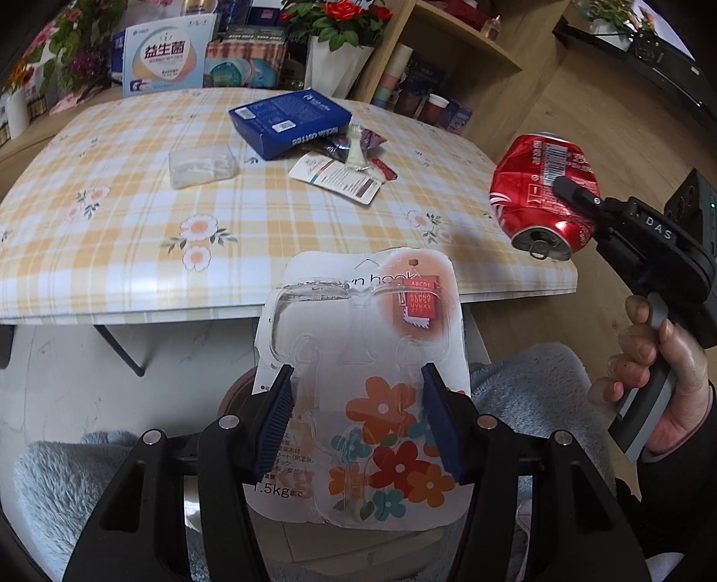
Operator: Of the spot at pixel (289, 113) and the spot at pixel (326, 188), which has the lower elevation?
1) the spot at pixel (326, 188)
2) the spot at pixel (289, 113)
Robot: 1)
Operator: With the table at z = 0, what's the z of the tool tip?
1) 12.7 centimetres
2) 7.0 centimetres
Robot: 2)
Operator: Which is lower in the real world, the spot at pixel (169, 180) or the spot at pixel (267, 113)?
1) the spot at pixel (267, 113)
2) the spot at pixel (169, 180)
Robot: 2)
